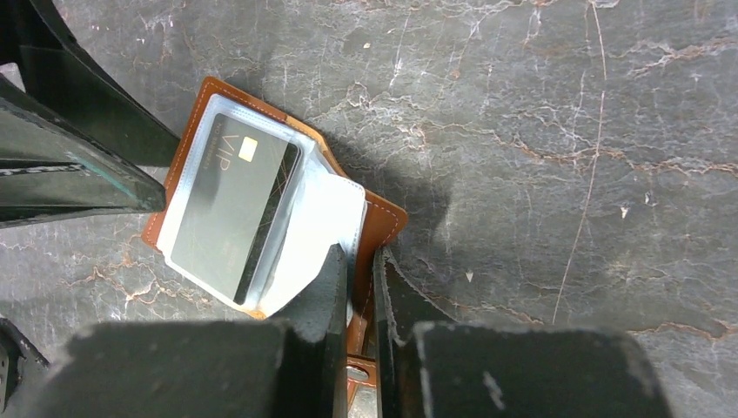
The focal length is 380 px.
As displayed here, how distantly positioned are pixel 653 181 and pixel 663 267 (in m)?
0.028

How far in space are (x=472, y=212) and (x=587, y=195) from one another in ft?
0.131

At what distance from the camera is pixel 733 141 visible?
0.362 feet

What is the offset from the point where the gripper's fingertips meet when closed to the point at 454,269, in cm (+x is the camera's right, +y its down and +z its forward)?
(3.7, 0.7, 0.3)

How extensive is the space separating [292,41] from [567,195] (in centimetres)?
14.6

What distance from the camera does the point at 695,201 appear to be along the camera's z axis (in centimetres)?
11.5

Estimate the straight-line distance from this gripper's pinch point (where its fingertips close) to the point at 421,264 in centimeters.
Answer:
2.7

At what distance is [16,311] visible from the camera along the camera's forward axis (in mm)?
366

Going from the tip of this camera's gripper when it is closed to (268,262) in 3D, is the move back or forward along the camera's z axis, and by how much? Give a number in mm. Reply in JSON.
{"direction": "forward", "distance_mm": 35}

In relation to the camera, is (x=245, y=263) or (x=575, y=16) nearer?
(x=575, y=16)

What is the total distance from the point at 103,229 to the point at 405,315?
291 millimetres

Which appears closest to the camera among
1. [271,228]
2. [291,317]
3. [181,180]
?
[291,317]

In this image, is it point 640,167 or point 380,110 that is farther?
point 380,110

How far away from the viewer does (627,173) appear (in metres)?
0.123

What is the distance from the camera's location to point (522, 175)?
0.138 metres

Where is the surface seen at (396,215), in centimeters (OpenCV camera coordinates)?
(1.1, 0.2, 14.4)

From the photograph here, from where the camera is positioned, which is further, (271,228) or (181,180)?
(181,180)

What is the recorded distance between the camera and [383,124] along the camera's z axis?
16.5 cm

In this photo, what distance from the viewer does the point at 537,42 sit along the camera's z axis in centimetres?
13.5

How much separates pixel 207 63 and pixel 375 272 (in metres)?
0.178

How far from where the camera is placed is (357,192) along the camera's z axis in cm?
14.5

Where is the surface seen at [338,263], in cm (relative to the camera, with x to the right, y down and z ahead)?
(-0.9, 1.7, 12.0)

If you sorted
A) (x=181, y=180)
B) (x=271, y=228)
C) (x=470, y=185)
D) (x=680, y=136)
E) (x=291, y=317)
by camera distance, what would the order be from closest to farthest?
(x=291, y=317)
(x=680, y=136)
(x=470, y=185)
(x=271, y=228)
(x=181, y=180)

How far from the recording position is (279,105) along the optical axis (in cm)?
19.4

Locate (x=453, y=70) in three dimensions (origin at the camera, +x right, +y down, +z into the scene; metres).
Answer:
(0.035, -0.056, 0.150)

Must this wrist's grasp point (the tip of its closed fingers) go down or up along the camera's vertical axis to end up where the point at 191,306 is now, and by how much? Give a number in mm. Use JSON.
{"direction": "down", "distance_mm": 43}

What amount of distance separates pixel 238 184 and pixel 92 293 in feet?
0.662
